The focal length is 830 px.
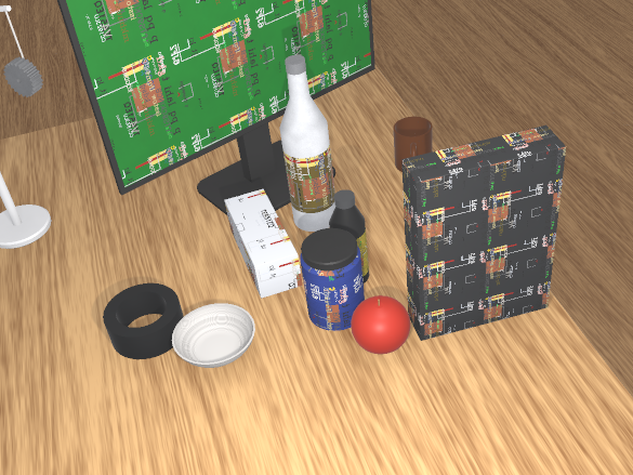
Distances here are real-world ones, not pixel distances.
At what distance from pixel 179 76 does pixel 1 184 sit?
1.268 ft

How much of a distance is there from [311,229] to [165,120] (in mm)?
301

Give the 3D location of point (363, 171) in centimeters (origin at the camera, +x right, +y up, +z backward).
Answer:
(8.5, 12.1, -153.0)

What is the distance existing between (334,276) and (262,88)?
42.9 cm

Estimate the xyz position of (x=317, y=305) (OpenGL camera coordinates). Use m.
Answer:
(0.002, -0.098, -1.194)

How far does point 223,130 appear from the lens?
1.412m

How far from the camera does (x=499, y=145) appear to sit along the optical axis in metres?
1.054

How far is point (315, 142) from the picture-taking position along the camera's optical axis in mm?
1301

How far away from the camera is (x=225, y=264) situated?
53.83 inches

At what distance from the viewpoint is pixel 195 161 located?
1.613 m

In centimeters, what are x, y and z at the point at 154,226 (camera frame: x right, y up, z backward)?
(-28.7, 1.9, -146.7)

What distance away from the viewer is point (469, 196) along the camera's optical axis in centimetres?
104.8

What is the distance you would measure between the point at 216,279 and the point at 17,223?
41.3cm

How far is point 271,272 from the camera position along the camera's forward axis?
1.270m

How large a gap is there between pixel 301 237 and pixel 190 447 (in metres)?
0.442

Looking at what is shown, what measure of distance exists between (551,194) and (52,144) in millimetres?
1071

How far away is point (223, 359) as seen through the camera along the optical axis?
47.16 inches

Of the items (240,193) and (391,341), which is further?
(240,193)

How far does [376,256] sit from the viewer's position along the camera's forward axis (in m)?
1.343
